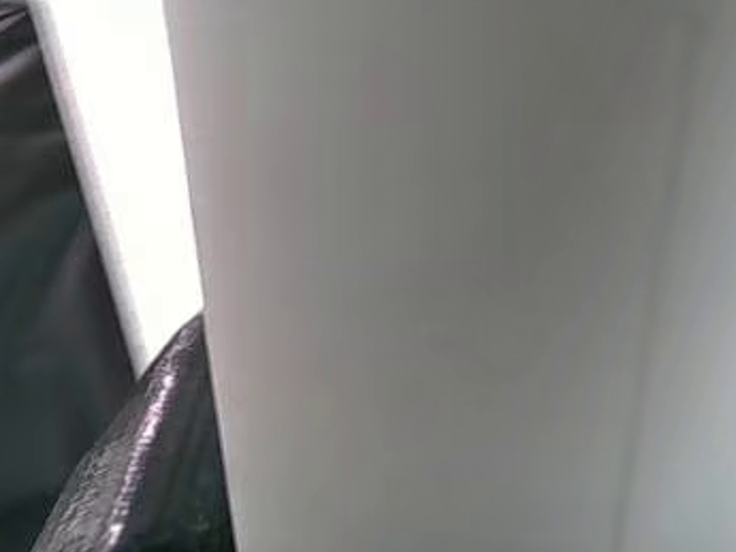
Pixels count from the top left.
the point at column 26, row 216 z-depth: 31.3 cm
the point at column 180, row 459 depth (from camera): 6.3 cm
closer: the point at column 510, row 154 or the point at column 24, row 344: the point at column 510, row 154
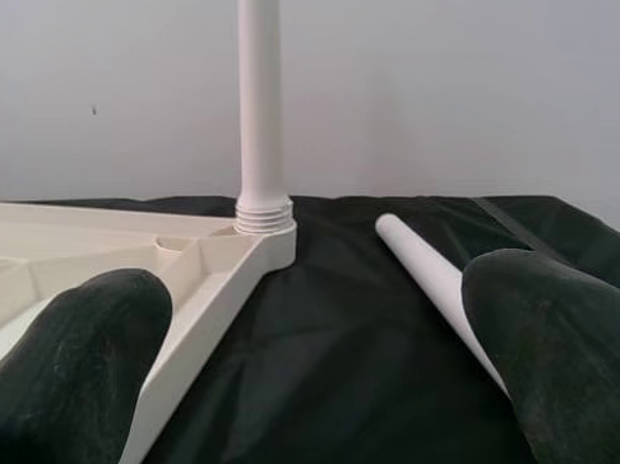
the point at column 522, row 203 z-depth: 59.5 cm
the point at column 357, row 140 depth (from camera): 61.5 cm
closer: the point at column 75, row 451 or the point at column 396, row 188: the point at column 75, row 451
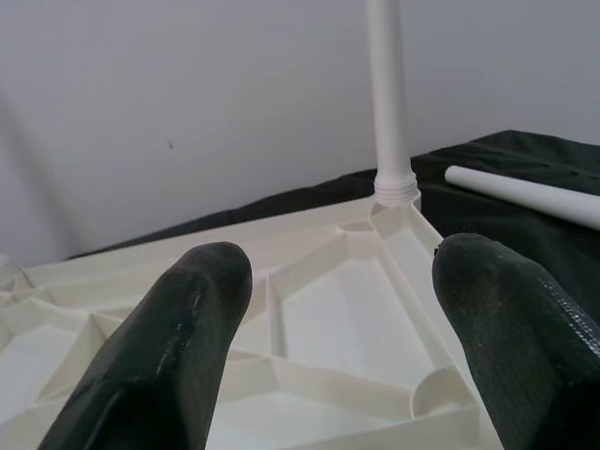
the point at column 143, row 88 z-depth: 53.6 cm
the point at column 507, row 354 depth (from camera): 7.0 cm
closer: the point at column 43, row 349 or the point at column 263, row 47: the point at column 43, row 349
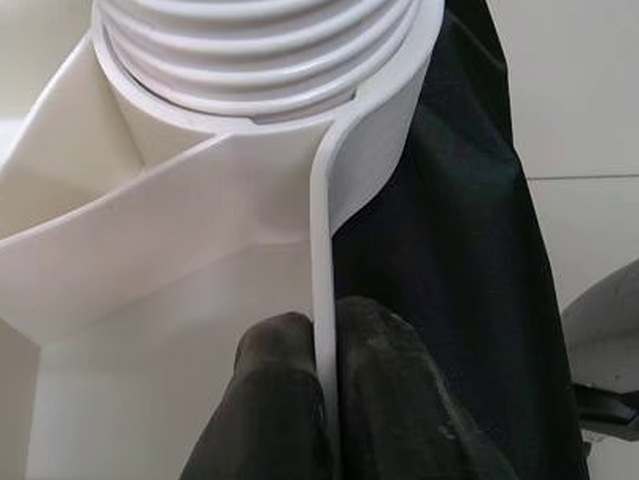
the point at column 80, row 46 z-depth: 14.3 cm
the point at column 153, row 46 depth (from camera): 10.7 cm
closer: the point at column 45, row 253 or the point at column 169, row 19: the point at column 169, row 19
